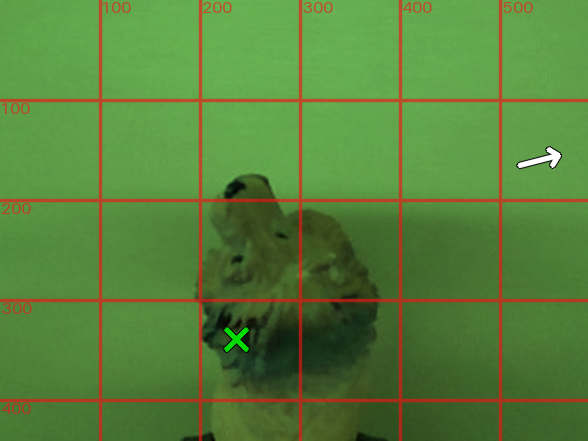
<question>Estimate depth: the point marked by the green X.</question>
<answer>Maybe 5.1 inches.</answer>
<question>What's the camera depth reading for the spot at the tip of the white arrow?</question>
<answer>The depth is 10.5 inches.</answer>
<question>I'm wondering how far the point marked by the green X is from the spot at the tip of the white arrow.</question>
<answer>That's roughly 7.1 inches.</answer>
